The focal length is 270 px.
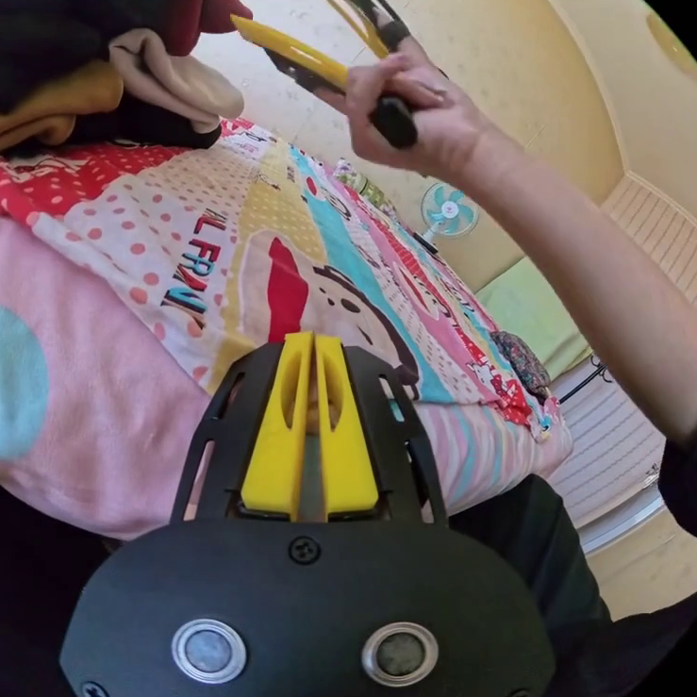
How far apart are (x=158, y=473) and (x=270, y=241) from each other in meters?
0.23

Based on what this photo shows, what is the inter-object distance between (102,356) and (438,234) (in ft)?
6.54

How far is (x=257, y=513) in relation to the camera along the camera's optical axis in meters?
0.06

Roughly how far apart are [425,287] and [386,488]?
0.72 m

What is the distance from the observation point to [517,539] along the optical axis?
1.115ft

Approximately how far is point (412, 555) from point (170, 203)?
274 mm

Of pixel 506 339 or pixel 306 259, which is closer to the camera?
pixel 306 259

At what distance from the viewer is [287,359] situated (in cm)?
10.4

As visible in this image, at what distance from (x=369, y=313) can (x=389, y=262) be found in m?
0.41

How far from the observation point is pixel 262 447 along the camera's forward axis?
0.07 metres

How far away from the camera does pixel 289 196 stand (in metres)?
0.44

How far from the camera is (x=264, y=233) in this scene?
0.26 m

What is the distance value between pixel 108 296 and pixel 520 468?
1.864 feet

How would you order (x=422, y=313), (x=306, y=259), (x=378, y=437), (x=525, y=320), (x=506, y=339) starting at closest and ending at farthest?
(x=378, y=437)
(x=306, y=259)
(x=422, y=313)
(x=506, y=339)
(x=525, y=320)

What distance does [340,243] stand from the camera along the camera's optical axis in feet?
1.43

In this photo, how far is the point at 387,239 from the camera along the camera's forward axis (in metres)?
0.89

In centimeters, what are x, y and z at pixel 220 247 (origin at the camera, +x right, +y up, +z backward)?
(-9.8, 7.9, -18.2)

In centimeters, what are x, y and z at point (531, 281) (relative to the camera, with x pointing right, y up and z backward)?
(181.7, 63.7, -225.2)

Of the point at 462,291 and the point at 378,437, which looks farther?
the point at 462,291

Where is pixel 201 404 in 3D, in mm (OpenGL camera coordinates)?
(-70, -27, -114)

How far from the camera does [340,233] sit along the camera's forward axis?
19.81 inches

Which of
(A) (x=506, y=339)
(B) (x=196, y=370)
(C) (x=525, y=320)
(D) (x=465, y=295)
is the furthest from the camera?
(C) (x=525, y=320)

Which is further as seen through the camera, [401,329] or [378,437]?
[401,329]
